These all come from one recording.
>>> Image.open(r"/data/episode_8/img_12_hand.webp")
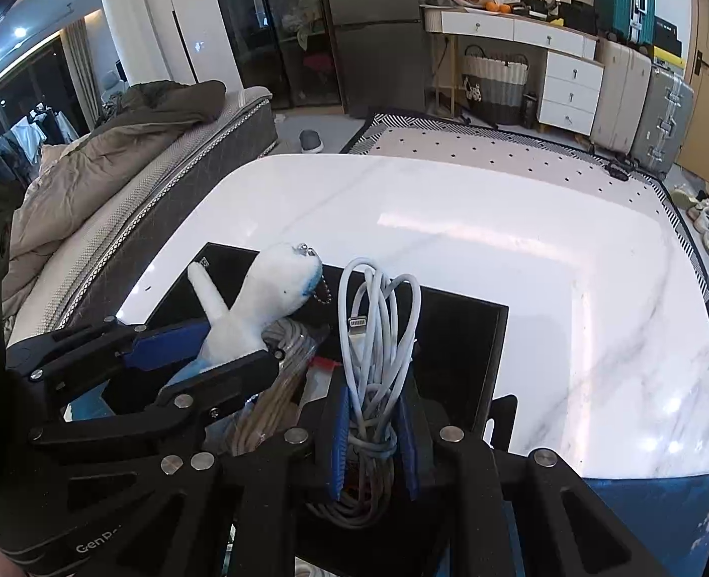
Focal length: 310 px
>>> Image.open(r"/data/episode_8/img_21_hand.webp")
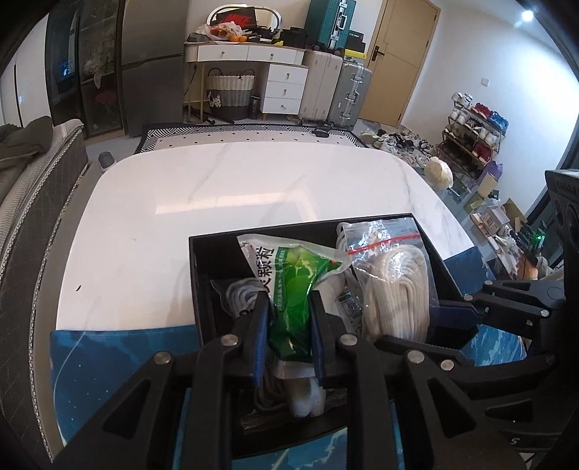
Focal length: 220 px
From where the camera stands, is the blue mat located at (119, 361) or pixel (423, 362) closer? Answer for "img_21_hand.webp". Pixel (423, 362) is the nearer one.
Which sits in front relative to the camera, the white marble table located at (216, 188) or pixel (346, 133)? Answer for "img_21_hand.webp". The nearer one is the white marble table located at (216, 188).
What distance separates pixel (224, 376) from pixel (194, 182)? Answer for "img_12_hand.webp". 0.898m or so.
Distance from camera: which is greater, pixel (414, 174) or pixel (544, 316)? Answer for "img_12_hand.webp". Pixel (414, 174) is farther.
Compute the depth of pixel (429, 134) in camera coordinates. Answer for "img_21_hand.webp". 2.225m.
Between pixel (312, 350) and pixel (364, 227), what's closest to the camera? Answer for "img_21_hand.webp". Pixel (312, 350) is closest.
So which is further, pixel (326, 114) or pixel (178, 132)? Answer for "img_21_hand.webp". Pixel (326, 114) is farther.
